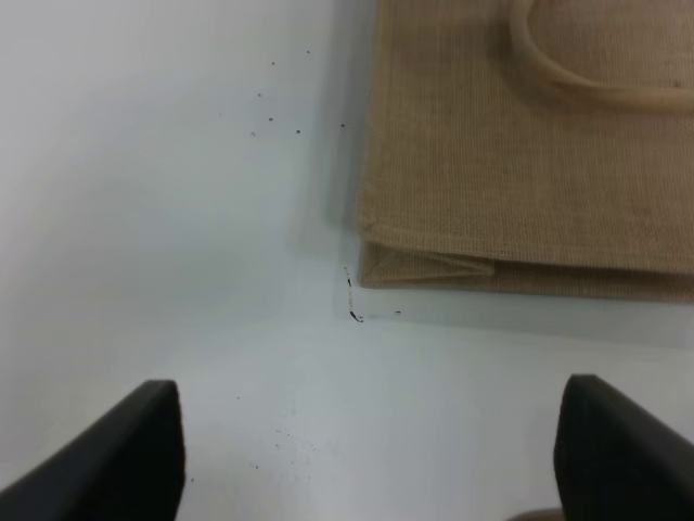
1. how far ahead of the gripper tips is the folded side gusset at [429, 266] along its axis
Approximately 8.6 inches.
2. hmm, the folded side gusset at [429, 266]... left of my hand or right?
Easy: right.
